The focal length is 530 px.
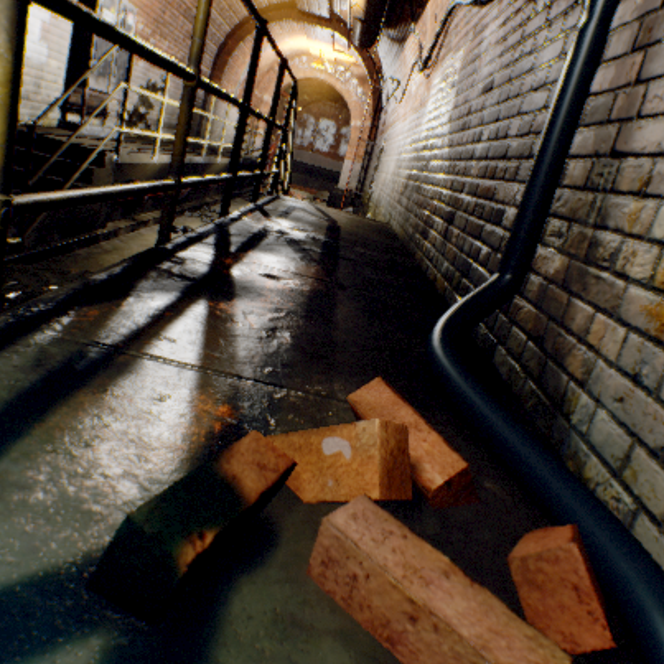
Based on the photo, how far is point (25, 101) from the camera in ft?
20.7

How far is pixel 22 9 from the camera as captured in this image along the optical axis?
3.36ft

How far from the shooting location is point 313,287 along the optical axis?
2.31 m

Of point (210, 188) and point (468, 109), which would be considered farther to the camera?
point (210, 188)

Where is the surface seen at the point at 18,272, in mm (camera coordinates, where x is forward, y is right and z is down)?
(4156, -2432, -478)

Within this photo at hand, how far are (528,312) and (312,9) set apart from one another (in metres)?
12.9

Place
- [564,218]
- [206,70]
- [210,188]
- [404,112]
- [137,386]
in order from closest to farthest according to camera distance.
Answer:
1. [137,386]
2. [564,218]
3. [404,112]
4. [210,188]
5. [206,70]

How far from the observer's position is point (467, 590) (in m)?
0.66

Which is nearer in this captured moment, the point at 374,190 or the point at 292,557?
the point at 292,557

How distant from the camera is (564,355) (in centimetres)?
139

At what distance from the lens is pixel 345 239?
3982mm

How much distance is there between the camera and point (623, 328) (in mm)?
1149

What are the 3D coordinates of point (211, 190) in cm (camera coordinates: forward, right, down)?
(1075, -245, -294)

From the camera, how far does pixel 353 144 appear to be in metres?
19.5

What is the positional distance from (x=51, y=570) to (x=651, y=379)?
1048 mm

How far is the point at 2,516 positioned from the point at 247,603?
1.12 ft

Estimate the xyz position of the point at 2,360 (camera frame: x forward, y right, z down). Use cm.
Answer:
(108, -66, 5)

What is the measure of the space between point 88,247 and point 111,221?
1010 mm

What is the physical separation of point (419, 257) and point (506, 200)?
1.64m

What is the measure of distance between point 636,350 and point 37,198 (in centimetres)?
141

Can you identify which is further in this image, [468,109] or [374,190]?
[374,190]

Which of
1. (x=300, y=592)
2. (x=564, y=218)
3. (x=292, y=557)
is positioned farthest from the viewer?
(x=564, y=218)

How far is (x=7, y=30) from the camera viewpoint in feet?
3.36
